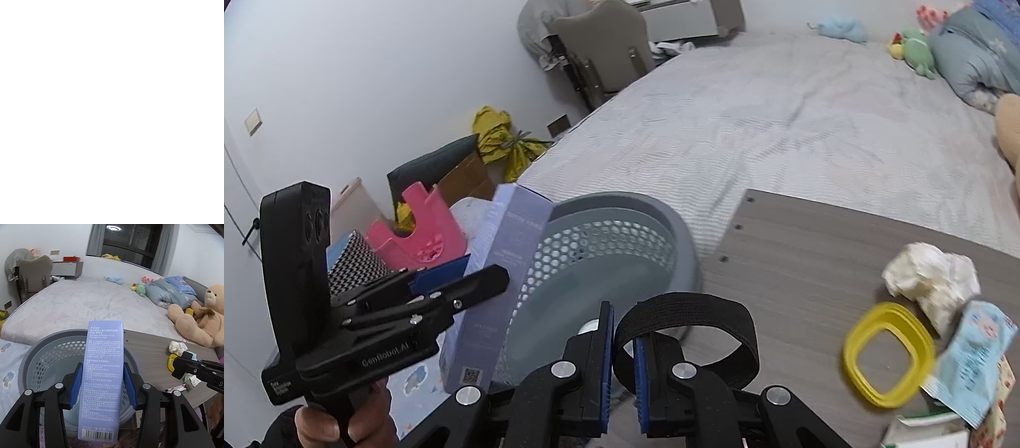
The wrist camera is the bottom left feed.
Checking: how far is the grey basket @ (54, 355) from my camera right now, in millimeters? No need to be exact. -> roughly 270 mm
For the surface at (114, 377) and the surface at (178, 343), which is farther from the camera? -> the surface at (178, 343)
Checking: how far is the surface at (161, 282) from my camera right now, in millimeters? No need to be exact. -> roughly 1268 mm
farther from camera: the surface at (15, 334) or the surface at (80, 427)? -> the surface at (15, 334)
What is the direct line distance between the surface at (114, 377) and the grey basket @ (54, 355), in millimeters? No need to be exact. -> roughly 239 mm
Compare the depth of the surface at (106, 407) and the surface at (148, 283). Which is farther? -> the surface at (148, 283)
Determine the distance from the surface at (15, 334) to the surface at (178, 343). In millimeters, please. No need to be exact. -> roughly 736 mm
